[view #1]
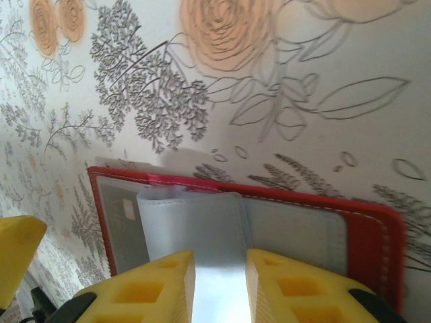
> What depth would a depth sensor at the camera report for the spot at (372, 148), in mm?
66
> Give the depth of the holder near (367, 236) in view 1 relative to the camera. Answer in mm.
70
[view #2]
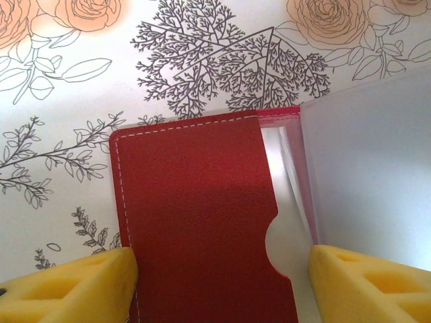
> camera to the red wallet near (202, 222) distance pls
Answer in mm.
98
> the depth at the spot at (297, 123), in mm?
108
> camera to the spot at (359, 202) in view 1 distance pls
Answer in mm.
70
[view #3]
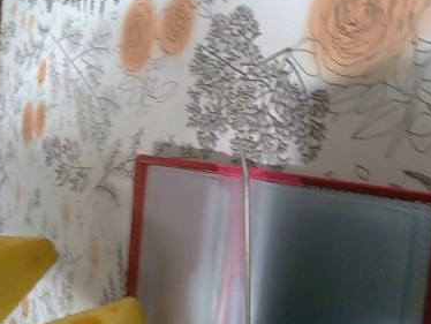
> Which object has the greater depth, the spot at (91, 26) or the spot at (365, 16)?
spot at (91, 26)
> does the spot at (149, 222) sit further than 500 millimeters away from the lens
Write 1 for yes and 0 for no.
0
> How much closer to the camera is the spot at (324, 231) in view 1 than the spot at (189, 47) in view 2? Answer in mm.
34
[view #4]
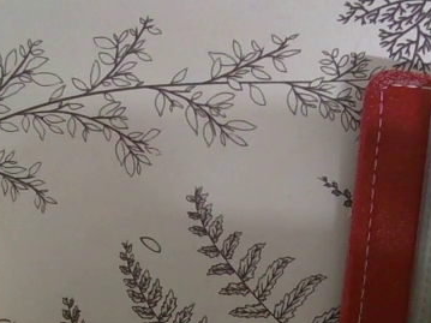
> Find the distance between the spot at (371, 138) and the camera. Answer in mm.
97
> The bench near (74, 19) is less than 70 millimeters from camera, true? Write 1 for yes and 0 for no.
0
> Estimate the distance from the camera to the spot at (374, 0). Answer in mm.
104
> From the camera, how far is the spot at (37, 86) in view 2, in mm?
104
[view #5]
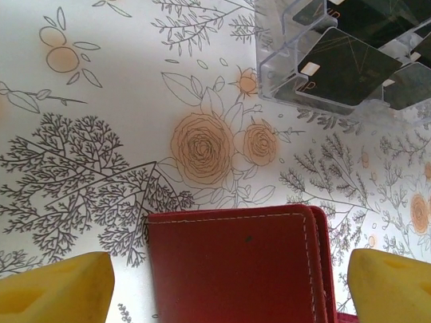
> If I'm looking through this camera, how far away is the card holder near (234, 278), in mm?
117
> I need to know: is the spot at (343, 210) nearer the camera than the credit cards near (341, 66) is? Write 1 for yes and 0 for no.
0
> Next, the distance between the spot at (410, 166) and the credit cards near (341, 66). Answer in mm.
178
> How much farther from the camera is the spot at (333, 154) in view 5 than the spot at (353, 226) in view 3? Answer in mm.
114
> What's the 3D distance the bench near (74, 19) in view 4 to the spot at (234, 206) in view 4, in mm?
56
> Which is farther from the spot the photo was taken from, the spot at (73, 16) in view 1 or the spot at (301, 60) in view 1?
spot at (73, 16) in view 1
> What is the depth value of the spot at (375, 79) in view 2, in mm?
116
